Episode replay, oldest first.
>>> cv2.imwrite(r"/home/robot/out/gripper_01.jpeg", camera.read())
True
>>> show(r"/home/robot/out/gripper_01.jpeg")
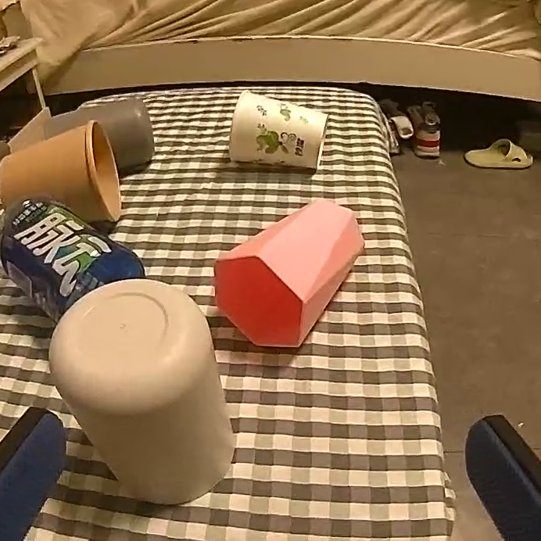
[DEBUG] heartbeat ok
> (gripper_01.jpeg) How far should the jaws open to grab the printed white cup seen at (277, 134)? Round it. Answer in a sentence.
The true width of the printed white cup seen at (277, 134) is 0.08 m.
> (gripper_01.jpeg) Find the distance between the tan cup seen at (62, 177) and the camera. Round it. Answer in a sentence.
The distance between the lens and the tan cup seen at (62, 177) is 0.34 m.
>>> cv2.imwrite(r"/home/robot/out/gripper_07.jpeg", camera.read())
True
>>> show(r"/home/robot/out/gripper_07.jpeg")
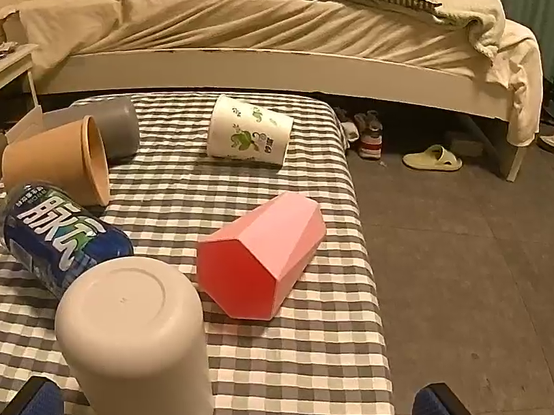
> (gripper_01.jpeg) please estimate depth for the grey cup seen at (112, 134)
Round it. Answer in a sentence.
From the lens, the grey cup seen at (112, 134) is about 0.42 m away.
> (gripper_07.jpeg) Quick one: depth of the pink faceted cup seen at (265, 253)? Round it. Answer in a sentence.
The camera sees the pink faceted cup seen at (265, 253) at a depth of 0.26 m.
